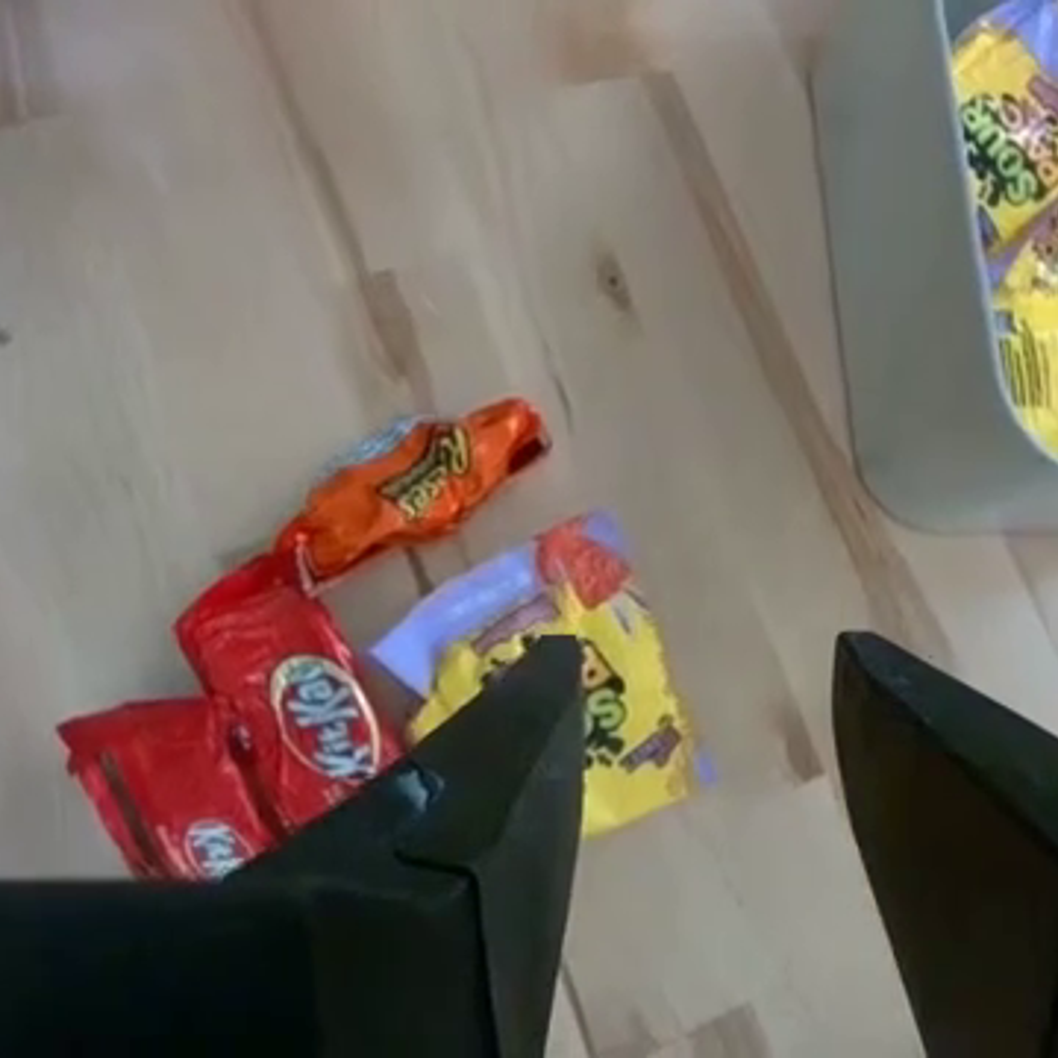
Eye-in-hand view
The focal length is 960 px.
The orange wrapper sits 24 centimeters from the camera.
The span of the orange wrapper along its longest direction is 7 centimeters.
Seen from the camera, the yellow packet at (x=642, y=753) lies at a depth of 25 centimeters.
